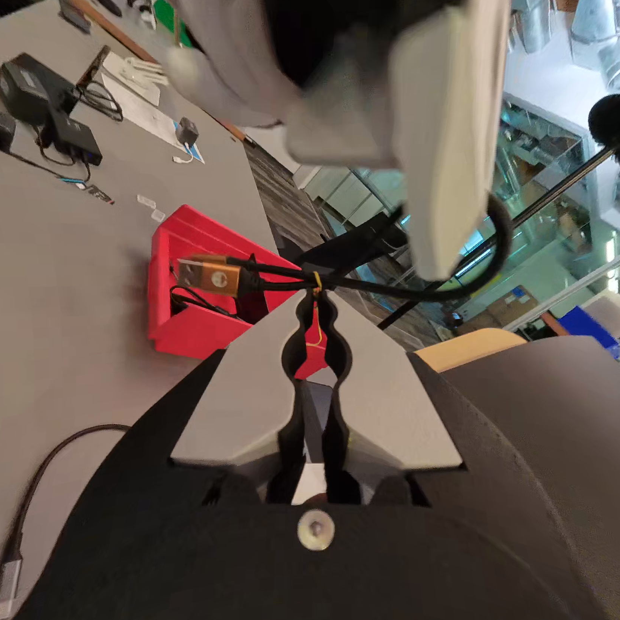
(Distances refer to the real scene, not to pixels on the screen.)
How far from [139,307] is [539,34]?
418.5 cm

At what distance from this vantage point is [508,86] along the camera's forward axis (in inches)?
121.97

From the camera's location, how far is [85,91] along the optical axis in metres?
0.788

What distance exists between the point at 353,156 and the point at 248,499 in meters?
0.088

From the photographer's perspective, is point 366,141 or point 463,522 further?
point 366,141

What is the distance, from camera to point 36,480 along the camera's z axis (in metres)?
0.227

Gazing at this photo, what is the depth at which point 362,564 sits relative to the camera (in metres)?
0.044

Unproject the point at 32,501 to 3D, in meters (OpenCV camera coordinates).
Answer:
(-0.207, 0.143, 0.222)

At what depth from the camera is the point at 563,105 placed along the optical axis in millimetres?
2620

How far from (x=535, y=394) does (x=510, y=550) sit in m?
0.379

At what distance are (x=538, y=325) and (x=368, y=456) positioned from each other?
239.40 inches

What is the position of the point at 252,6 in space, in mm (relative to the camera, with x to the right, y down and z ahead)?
(-17, -93, 97)

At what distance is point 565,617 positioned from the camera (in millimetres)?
38

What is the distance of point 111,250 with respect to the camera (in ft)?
1.439

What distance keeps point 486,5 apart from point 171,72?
0.109 metres

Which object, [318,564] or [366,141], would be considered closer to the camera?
[318,564]

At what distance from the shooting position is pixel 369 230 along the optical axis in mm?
1147

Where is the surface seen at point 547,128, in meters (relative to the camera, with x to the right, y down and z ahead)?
(2.708, -2.052, 3.466)

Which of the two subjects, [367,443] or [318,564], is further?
[367,443]

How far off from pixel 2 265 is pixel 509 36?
453.3 centimetres

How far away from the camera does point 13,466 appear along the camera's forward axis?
8.97 inches
